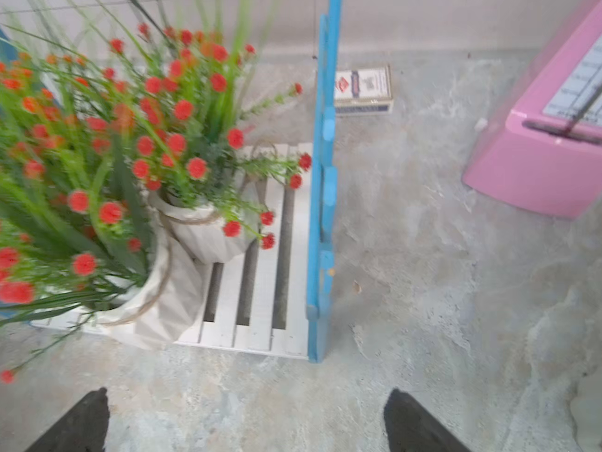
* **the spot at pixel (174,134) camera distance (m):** 0.172
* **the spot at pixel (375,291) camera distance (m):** 0.297
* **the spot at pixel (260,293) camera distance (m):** 0.287
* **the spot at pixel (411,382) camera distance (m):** 0.263
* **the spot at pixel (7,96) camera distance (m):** 0.160
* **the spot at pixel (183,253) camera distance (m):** 0.243
